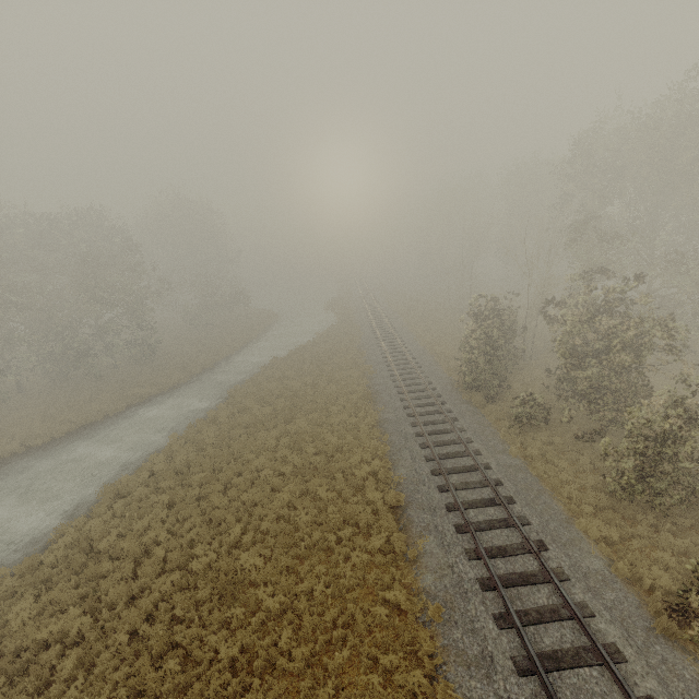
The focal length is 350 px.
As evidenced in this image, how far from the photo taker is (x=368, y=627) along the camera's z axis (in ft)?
31.8

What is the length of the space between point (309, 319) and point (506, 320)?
1216 inches

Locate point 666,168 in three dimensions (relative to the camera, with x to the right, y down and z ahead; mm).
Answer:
(18851, -10740, 20766)

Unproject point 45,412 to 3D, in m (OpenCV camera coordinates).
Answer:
(-21.83, 4.51, 25.08)

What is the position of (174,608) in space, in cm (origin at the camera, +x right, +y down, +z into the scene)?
(-547, 809, 1090)

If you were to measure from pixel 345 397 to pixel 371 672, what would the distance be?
586 inches

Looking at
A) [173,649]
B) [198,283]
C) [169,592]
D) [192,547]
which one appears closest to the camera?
[173,649]

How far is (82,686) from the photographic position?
29.2ft

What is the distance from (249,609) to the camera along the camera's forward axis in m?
10.5

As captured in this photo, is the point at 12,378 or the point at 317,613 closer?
the point at 317,613

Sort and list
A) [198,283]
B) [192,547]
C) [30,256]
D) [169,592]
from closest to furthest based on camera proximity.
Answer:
[169,592], [192,547], [30,256], [198,283]

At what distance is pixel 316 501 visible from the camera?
14719mm

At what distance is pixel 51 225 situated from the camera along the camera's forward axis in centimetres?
2809

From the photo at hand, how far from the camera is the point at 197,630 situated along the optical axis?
10.0 metres

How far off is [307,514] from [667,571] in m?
11.5

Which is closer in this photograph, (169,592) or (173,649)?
(173,649)

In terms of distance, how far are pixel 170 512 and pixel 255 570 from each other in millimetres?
5528

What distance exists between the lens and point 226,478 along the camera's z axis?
1620 cm

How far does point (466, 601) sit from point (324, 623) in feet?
13.2

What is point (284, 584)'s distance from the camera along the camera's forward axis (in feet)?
35.4

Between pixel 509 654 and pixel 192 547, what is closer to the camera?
pixel 509 654

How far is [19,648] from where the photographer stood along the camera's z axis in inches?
397
